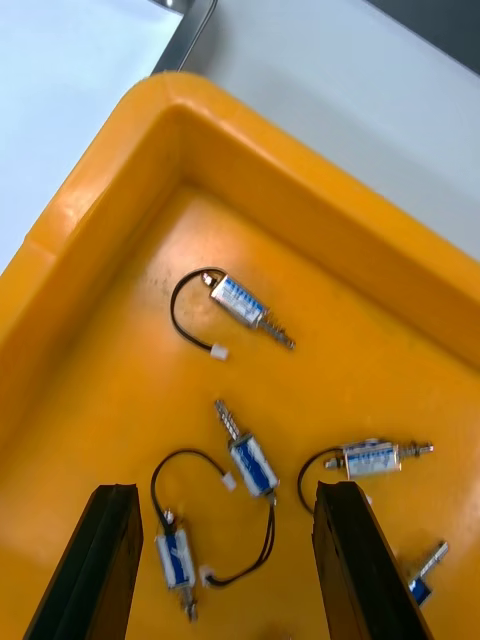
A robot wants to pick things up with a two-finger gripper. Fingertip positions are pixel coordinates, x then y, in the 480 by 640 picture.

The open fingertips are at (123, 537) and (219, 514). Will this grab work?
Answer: Yes

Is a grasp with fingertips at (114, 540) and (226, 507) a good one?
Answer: Yes

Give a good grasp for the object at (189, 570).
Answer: [[144, 567], [214, 547]]

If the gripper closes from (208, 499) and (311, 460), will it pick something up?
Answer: Yes

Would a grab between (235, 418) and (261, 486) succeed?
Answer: No

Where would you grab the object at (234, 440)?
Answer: [[216, 469], [277, 435]]

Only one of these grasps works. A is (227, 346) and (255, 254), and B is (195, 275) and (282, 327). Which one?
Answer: B

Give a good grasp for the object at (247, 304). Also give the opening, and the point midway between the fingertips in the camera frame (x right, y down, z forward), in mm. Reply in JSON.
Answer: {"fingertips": [[217, 329], [257, 277]], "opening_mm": 36, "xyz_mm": [4, -4, 216]}

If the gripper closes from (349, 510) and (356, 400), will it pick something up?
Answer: Yes

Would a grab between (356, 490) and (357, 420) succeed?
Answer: Yes

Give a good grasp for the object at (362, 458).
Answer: [[353, 422], [360, 488]]

